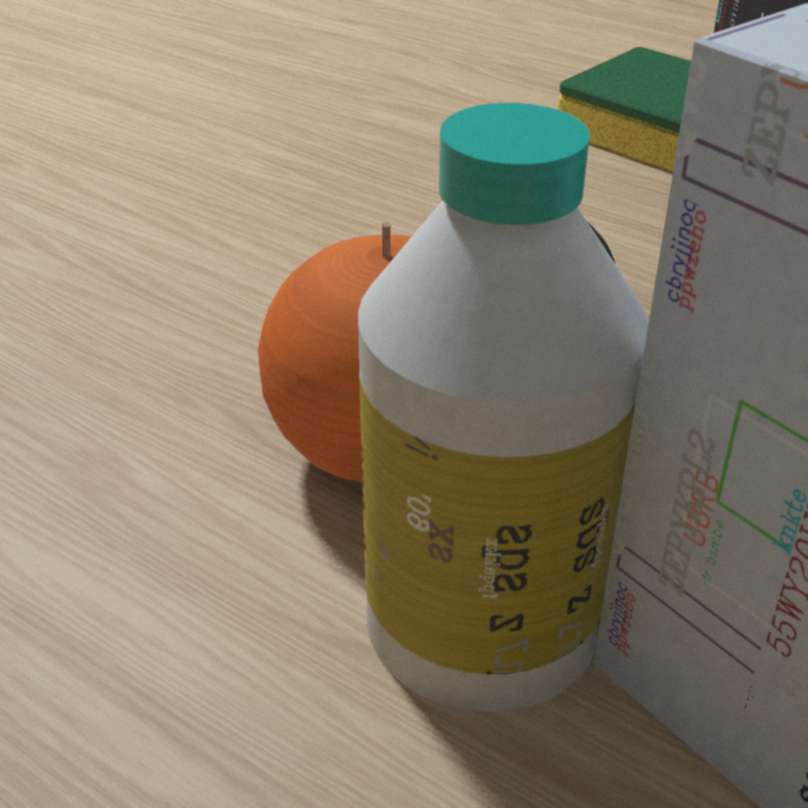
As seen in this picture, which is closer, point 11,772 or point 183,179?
point 11,772

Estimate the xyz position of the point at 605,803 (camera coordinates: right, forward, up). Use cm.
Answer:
(4.8, 26.3, -9.5)

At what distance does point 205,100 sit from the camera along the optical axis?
1.976 ft

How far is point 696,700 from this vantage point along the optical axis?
26.5cm

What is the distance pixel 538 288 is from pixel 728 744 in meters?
0.122

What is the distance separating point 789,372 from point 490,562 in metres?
0.081

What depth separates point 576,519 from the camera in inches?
9.79

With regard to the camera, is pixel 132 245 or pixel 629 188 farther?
pixel 629 188

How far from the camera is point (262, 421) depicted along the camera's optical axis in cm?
37.9

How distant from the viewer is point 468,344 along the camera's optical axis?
0.733 feet

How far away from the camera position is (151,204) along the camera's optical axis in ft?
1.660

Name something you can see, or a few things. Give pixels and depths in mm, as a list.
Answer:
- bottle (496, 419): 226 mm

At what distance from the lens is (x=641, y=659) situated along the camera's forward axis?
0.277 meters

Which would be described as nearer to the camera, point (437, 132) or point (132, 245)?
point (132, 245)

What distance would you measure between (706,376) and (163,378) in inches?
9.06

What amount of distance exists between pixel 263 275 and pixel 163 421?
0.100m

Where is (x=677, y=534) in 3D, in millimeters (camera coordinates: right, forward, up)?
(61, 247, -29)

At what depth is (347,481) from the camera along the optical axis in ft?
1.162
